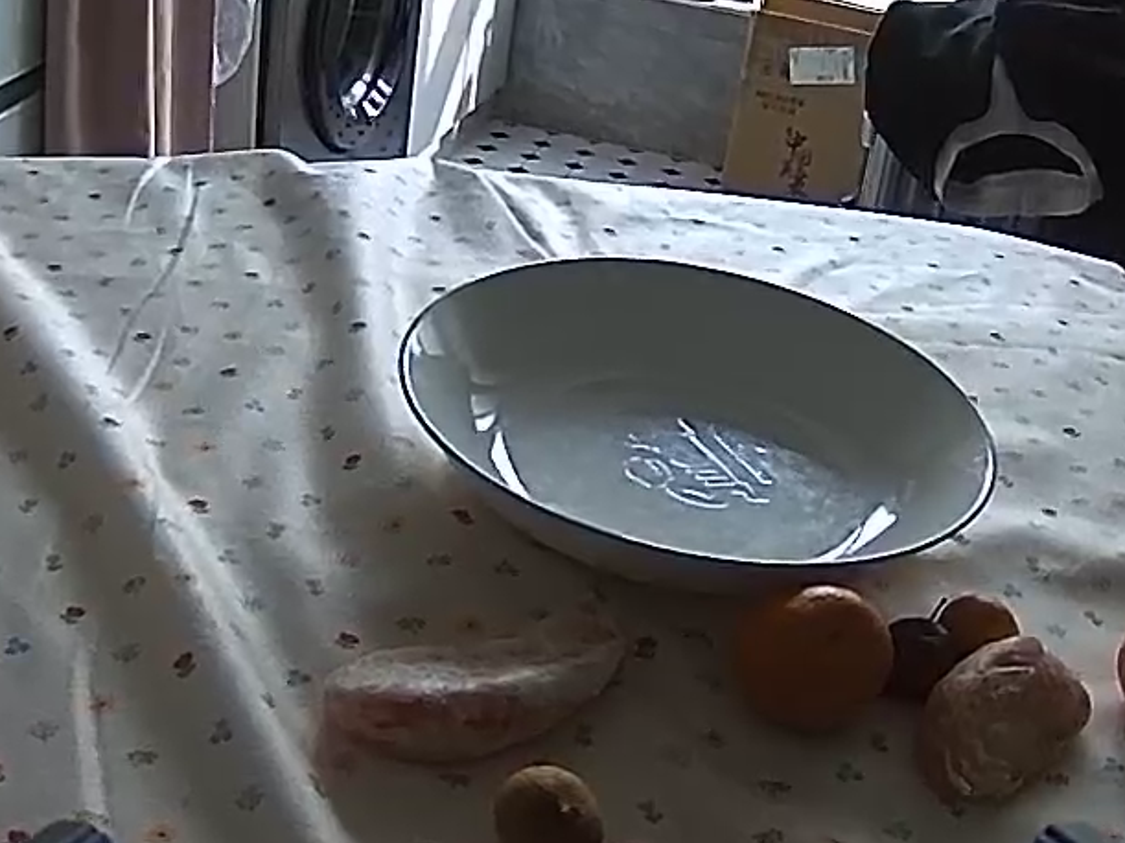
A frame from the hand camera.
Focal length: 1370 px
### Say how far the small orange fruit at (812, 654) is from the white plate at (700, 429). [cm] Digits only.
15.4

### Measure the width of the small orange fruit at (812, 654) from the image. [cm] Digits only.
4.4

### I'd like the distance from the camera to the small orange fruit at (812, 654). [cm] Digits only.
36.7

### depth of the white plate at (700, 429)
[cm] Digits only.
50.4

